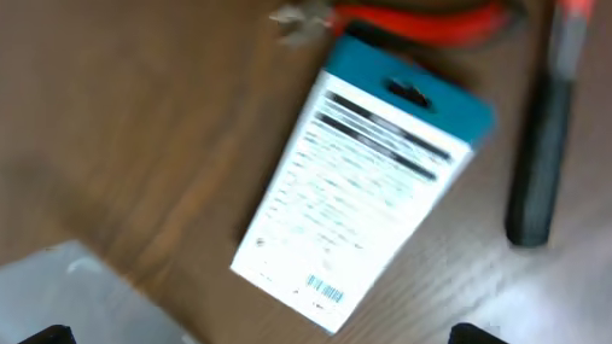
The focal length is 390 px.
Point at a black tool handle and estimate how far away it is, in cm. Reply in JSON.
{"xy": [541, 155], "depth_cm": 17.3}
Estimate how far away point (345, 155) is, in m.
0.195
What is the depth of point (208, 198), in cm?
26.3
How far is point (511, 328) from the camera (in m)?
0.213
